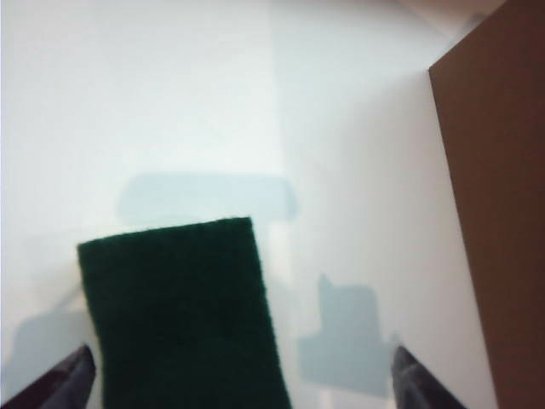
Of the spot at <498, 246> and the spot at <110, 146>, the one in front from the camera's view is the spot at <110, 146>.
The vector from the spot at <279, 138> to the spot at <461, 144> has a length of 121 millimetres.
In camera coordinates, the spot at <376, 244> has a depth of 228 millimetres.
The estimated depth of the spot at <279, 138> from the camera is 222 millimetres.
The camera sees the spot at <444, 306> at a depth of 235 millimetres.
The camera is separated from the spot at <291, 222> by 210 millimetres.
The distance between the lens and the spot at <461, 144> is 251 millimetres.
